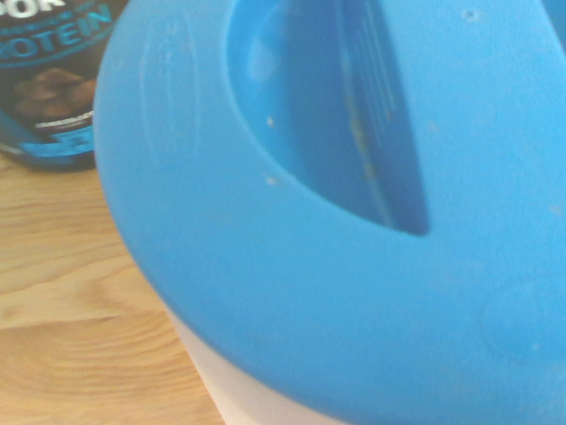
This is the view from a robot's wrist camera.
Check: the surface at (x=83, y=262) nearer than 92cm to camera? Yes.
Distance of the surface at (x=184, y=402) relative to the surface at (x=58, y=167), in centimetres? Roughly 16.1cm.
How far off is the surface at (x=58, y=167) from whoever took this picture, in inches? Roughly 15.4in.
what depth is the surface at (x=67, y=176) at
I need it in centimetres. Roughly 40.2cm.
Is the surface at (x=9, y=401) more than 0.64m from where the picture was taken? No.
